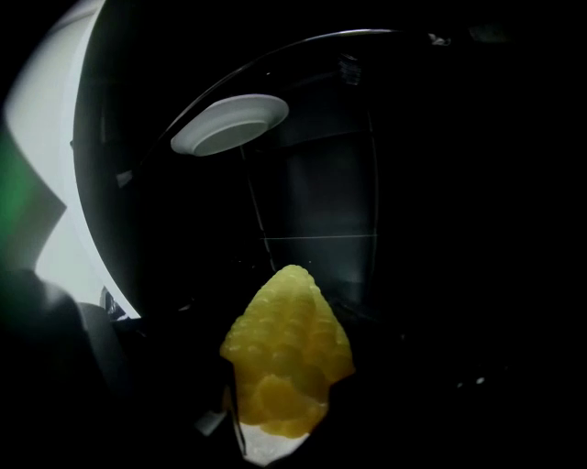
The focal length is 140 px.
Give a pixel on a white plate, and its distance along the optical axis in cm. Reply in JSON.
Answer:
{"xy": [229, 125], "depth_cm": 12.5}

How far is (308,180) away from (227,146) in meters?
0.168

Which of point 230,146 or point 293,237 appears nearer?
point 230,146

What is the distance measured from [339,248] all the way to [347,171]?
6.57 inches

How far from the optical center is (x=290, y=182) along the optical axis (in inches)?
11.51

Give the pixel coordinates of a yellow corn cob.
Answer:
(289, 354)

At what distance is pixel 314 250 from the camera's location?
333 millimetres

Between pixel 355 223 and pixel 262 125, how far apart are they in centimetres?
24.2

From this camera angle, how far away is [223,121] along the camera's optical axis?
118 mm

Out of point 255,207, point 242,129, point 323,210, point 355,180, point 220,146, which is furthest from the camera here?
point 255,207

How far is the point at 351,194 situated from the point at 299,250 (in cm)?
18.1

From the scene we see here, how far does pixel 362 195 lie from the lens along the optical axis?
0.822 feet

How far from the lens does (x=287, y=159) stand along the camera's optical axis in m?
0.275

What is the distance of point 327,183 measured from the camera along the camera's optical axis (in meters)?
0.268

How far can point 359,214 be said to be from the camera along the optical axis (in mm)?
267

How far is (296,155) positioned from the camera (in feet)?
0.869

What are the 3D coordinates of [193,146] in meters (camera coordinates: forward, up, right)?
(0.138, 0.112, -0.129)

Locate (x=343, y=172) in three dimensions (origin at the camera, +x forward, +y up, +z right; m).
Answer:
(0.248, 0.117, 0.095)
